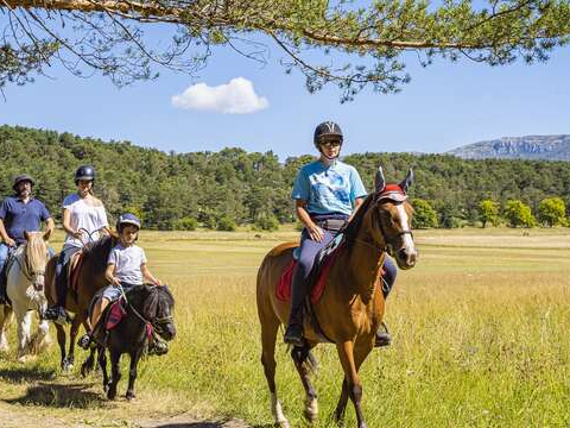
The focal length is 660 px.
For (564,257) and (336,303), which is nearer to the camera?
(336,303)

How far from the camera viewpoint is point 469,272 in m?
34.6

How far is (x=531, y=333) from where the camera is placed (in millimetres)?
8459

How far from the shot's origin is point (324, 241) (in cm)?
583

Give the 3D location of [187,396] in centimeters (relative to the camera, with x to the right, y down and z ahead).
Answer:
(-106, 198, 712)

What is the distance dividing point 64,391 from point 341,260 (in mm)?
3978

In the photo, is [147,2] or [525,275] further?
[525,275]

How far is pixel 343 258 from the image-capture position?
5.44m

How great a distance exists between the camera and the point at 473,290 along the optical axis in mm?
17594

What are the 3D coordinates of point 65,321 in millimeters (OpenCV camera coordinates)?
(-2821, 1385, 8385)

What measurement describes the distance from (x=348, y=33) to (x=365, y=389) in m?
3.81

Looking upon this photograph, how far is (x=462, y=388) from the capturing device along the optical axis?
6470 millimetres

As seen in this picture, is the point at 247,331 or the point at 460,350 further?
the point at 247,331

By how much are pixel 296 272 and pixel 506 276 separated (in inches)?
909

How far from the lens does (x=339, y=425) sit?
559cm

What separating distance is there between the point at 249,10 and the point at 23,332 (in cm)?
581

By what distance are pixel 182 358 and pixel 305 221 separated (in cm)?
377

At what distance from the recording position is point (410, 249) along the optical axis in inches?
179

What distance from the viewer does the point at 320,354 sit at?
27.5 ft

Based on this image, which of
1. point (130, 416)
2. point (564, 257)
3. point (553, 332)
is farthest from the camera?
point (564, 257)

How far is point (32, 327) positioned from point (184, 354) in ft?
17.5

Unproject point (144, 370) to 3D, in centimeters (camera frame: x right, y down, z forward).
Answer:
(-173, 193, 807)

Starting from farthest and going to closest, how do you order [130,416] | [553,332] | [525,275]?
[525,275] → [553,332] → [130,416]
